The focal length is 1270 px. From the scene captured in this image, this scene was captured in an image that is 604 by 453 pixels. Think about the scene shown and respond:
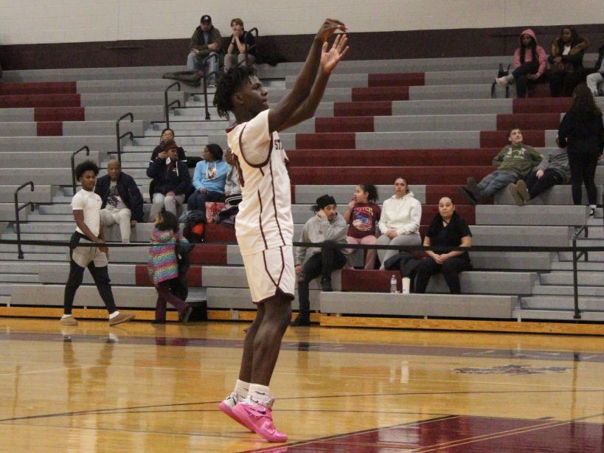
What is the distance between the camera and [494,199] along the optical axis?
53.8ft

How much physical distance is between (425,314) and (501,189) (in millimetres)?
2509

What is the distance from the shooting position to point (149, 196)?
18.2m

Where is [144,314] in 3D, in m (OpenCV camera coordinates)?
(-1.98, 1.10, 15.94)

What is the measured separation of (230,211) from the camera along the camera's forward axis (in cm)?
1676

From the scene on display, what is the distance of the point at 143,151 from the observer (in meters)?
20.2

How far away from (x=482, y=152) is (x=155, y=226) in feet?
16.0

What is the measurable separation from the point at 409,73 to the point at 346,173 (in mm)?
3624

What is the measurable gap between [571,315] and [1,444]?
9.28 m

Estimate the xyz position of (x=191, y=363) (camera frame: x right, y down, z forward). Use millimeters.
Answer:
(-915, 1132, 10515)

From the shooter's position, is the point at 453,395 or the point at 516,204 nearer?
the point at 453,395

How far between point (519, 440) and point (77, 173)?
1013 centimetres

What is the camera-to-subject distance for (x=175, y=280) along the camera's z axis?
15552 millimetres

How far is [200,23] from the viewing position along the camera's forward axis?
22.6 m

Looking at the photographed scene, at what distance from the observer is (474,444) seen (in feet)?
20.1

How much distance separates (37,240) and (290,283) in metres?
10.3

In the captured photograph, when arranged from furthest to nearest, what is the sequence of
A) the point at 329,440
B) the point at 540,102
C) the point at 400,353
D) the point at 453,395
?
the point at 540,102, the point at 400,353, the point at 453,395, the point at 329,440

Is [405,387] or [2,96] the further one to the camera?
[2,96]

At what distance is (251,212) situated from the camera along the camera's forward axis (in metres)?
6.66

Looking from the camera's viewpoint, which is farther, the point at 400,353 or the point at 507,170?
the point at 507,170

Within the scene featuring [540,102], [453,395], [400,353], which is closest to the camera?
[453,395]

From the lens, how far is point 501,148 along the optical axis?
17.6m

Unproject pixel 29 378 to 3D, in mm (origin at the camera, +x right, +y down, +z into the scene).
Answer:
(-1970, 1102, 9211)
